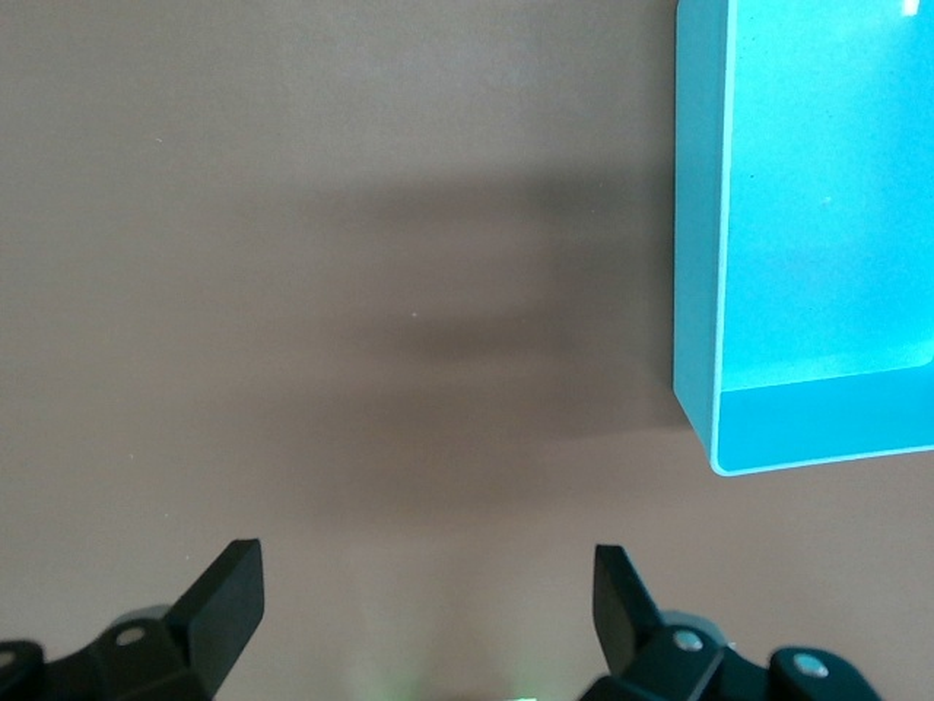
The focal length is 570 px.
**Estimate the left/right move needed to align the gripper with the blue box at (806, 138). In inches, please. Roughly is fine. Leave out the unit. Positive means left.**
-10

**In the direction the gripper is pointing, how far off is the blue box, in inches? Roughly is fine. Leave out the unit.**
10

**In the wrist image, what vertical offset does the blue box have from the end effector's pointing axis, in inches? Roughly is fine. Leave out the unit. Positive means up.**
7

